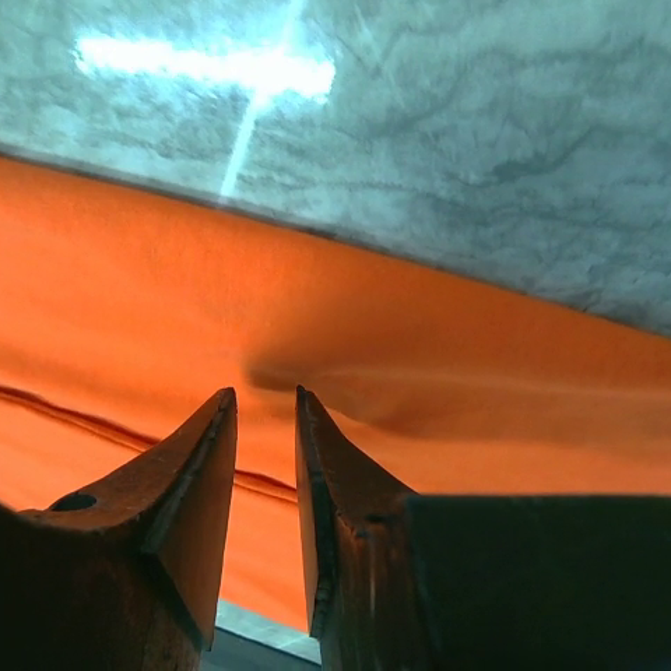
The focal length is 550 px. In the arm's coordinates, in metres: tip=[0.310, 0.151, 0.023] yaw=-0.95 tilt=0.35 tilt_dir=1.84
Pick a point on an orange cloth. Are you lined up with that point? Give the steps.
Orange cloth: at (31, 320)
Spot straight below the gripper: (273, 382)
Error right in the picture: about -0.081 m
Error up in the picture: about 0.000 m
Picture right, in the arm's axes = (cos(yaw), sin(yaw)) = (cos(-0.95), sin(-0.95)) = (0.582, -0.813)
Picture up, in the arm's axes = (-sin(yaw), cos(yaw)) = (0.813, 0.582)
Move = error right * picture right + error up * picture up = -0.081 * (0.582, -0.813) + 0.000 * (0.813, 0.582) = (-0.047, 0.066) m
Target = tip + move = (0.310, 0.151) + (-0.047, 0.066) = (0.263, 0.217) m
Distance to move = sqrt((-0.047)^2 + 0.066^2) = 0.081 m
Lined up (within 0.02 m)? 0.081 >= 0.02, so no
